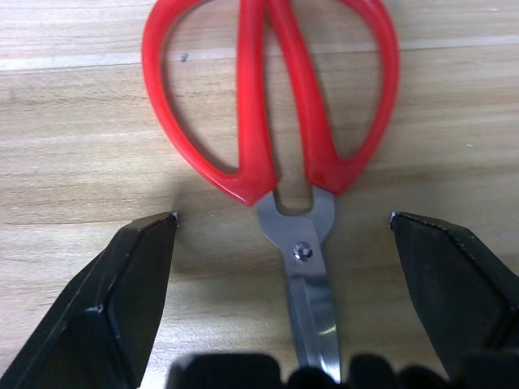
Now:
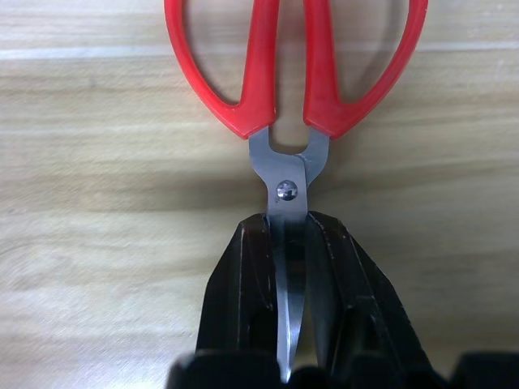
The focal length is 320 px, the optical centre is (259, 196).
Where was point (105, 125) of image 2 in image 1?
[24, 137]
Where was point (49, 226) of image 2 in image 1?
out of view
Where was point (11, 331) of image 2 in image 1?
out of view
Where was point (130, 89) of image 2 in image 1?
[50, 101]
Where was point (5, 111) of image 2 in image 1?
out of view
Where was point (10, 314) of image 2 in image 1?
out of view
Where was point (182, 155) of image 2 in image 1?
[100, 166]
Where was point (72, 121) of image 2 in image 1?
out of view
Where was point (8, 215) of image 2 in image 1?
out of view
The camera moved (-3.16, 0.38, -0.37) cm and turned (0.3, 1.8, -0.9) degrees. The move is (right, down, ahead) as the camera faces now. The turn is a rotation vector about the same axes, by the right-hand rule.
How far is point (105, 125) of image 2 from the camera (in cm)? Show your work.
In image 1: (24, 137)
Lens distortion: small
With the camera's turn undone = (24, 137) rotated by (-0.3, -1.8, 0.9) degrees = (9, 133)
Parallax in x = 9 - 105 = -96 px
Pixels from centre = 9 - 259 = -250 px
Depth = (focal length * move right - pixels from centre * move ahead) / parallax = (320 * (-3.16) - (-250) * (-0.37)) / (-96) = (-1011.2 - 92.5) / (-96) = -1103.7 / (-96) = 11.5 cm
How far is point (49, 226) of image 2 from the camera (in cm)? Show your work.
In image 1: out of view, so can't triangulate
Depth by eye ~ 10.8 cm
